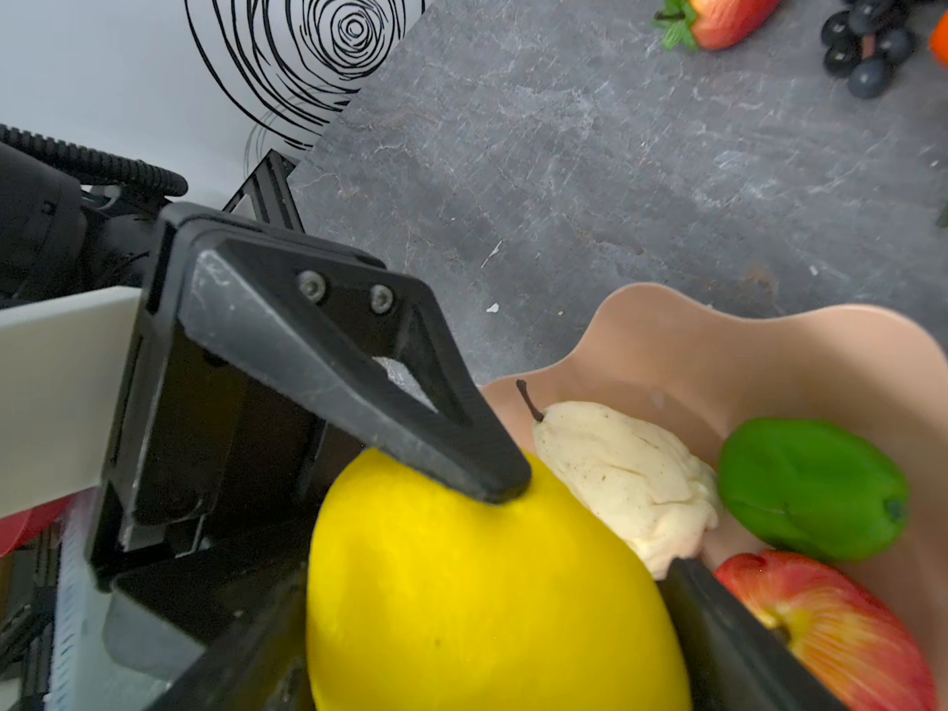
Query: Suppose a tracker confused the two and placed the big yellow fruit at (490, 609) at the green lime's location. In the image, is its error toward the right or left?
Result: right
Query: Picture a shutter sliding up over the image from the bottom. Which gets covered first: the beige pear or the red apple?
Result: the red apple
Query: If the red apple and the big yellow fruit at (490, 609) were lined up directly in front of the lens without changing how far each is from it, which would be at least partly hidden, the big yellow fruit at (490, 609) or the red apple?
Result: the red apple
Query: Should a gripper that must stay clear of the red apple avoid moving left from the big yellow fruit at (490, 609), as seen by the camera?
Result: no
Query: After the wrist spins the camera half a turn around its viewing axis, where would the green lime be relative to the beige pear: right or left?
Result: left
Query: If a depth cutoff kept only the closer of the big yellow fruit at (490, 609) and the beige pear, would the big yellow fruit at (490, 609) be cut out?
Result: no
